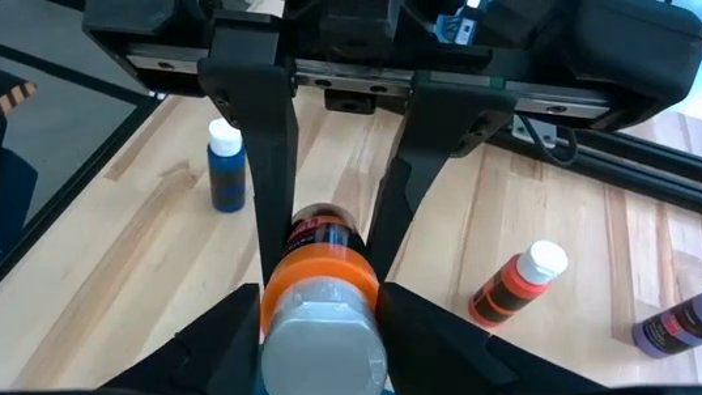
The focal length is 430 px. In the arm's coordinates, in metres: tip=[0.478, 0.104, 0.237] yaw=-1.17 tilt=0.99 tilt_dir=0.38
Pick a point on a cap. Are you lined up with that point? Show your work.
Cap: pixel (323, 355)
Where the gripper would land, going straight down: (329, 304)
Gap right in the picture ~ -0.003 m
Gap up in the picture ~ -0.018 m
Picture right, in the arm's axes = (cos(yaw), sin(yaw)) = (cos(-1.17), sin(-1.17)) = (0.390, -0.921)
Picture up, in the arm's axes = (-sin(yaw), cos(yaw)) = (0.921, 0.390)
Move = gap right * picture right + gap up * picture up = -0.003 * (0.390, -0.921) + (-0.018) * (0.921, 0.390) = (-0.018, -0.004) m
Goal = tip + move = (0.478, 0.104) + (-0.018, -0.004) = (0.460, 0.100) m
Distance to move = sqrt((-0.018)**2 + (-0.004)**2) = 0.018 m
Lined up (within 0.02 m)? 0.018 < 0.02, so yes
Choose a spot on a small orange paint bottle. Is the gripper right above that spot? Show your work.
Small orange paint bottle: pixel (518, 283)
Where the gripper would land, going straight down: (329, 304)
Gap right in the picture ~ 0.168 m
Gap up in the picture ~ 0.108 m
Picture right, in the arm's axes = (cos(yaw), sin(yaw)) = (cos(-1.17), sin(-1.17)) = (0.390, -0.921)
Picture up, in the arm's axes = (-sin(yaw), cos(yaw)) = (0.921, 0.390)
Move = gap right * picture right + gap up * picture up = 0.168 * (0.390, -0.921) + 0.108 * (0.921, 0.390) = (0.165, -0.113) m
Goal = tip + move = (0.478, 0.104) + (0.165, -0.113) = (0.643, -0.009) m
Distance to move = sqrt(0.165**2 + (-0.113)**2) = 0.200 m
Lined up (within 0.02 m)? 0.200 >= 0.02, so no
